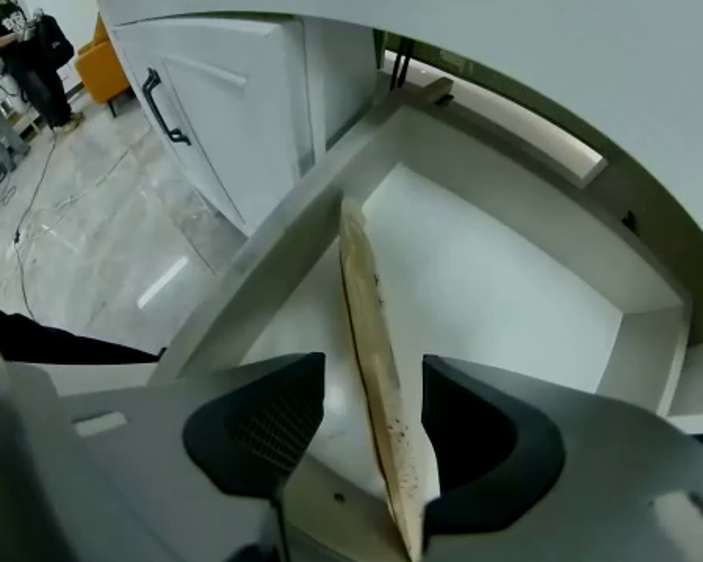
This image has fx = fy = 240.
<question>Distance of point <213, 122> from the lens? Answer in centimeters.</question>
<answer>about 18.2 cm</answer>
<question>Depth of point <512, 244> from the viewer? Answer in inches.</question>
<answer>about 6.0 in</answer>
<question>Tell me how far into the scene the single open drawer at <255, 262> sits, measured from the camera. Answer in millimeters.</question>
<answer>about 111 mm</answer>
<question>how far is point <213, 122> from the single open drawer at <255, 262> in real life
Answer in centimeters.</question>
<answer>about 18.1 cm</answer>
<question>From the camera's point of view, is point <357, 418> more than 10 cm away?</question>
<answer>yes</answer>
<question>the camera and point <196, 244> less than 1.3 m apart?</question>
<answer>yes</answer>
